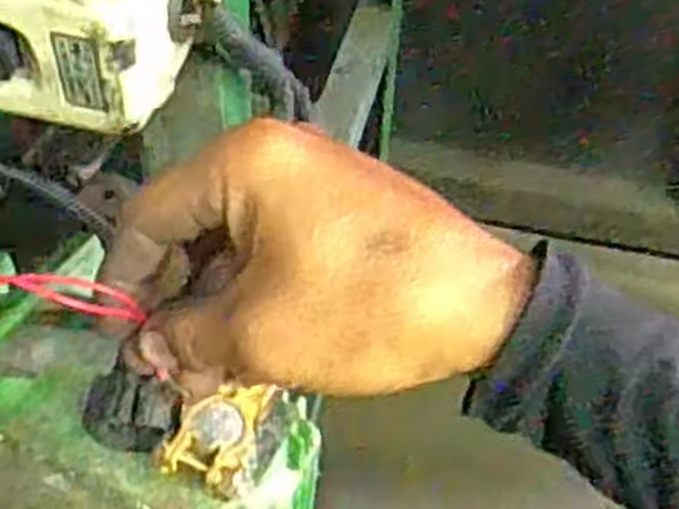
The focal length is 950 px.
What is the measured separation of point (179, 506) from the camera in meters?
0.346

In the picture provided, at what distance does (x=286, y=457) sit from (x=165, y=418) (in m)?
0.052

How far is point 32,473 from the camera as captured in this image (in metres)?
0.351

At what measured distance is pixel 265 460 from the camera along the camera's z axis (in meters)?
0.361

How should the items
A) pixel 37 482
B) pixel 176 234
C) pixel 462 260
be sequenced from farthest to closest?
pixel 37 482 → pixel 176 234 → pixel 462 260

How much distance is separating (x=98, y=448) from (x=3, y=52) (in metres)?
0.148

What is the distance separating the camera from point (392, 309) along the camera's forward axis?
10.21 inches

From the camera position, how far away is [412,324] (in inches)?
10.19

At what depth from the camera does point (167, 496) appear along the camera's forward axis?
1.142 feet

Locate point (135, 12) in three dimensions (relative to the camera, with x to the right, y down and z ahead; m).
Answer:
(-0.064, -0.075, 0.292)

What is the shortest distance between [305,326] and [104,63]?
0.354 ft

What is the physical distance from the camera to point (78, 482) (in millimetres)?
350

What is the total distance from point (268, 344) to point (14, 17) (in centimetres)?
12.9

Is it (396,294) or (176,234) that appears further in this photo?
(176,234)

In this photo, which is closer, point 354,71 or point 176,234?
point 176,234

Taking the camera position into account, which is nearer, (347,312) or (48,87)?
(347,312)

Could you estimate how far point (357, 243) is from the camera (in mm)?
261

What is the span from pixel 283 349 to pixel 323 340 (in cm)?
1.1

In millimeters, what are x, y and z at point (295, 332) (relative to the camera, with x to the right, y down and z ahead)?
(-12, 21, 262)

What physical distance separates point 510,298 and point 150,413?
0.151m

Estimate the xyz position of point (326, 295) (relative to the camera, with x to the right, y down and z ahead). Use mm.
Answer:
(-4, 11, 261)

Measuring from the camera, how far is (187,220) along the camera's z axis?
28.5cm

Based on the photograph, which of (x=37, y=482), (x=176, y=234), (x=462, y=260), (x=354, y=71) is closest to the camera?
(x=462, y=260)
